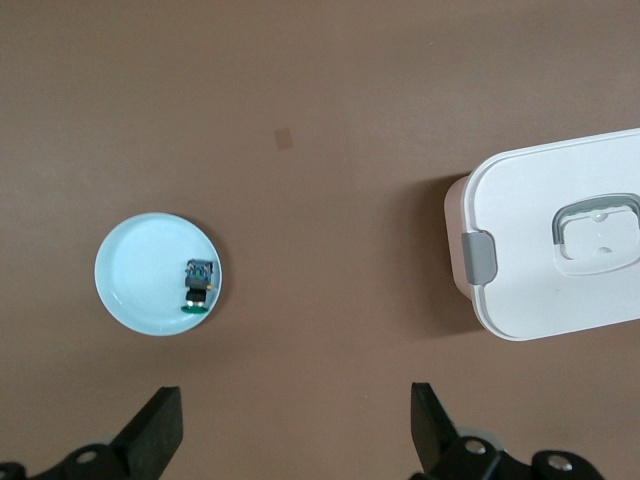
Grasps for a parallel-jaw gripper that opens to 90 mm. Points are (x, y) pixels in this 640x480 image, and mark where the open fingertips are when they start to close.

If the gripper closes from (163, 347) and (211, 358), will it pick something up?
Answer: No

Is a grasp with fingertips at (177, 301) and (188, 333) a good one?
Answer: Yes

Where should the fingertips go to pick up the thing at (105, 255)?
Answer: [[183, 279], [225, 263]]

